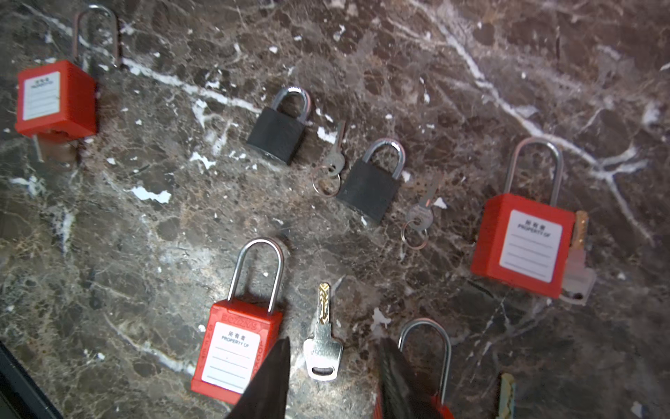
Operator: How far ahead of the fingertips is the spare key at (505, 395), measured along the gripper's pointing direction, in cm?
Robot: Estimated 1.6 centimeters.
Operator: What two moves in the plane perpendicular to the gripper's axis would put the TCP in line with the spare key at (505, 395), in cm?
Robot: It's 10.2 centimeters to the right and 6.1 centimeters down.
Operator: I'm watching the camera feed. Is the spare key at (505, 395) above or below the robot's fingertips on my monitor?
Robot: The spare key at (505, 395) appears below the robot's fingertips in the photo.
